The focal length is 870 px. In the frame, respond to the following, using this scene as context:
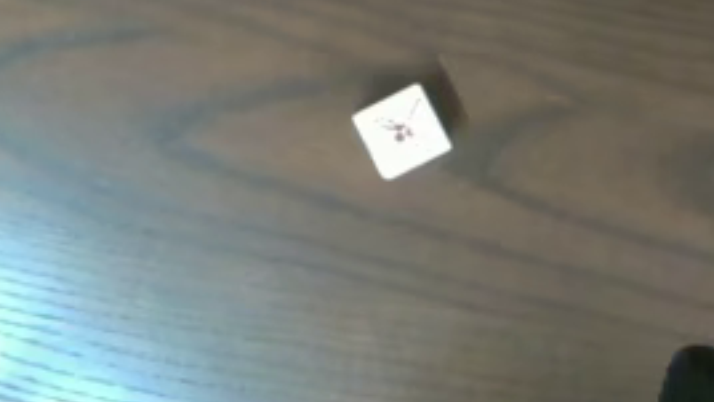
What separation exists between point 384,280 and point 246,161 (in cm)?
8.1

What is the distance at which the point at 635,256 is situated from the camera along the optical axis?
0.40m

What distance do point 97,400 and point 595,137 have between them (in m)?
0.25

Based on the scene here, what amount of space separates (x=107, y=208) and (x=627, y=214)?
231 mm

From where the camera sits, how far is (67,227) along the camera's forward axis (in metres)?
0.39

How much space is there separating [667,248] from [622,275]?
0.02m

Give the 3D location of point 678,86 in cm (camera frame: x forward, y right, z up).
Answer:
(39.8, 13.9, 5.2)

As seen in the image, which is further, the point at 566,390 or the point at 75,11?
the point at 566,390

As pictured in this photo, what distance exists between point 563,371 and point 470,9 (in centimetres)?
16.4

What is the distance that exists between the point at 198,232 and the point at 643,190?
0.20 meters

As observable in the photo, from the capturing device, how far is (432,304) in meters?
0.40

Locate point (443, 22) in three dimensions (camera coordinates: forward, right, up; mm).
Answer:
(390, 38, 81)

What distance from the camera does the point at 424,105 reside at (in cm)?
36.2

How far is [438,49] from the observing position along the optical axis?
0.39m

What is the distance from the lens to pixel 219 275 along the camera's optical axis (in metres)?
0.39

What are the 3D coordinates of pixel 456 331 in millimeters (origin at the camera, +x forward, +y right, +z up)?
(400, 42, -56)

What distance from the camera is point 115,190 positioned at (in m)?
0.39

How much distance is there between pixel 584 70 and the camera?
39.6cm

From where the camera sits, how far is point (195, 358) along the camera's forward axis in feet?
1.29

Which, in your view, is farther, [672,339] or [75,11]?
[672,339]
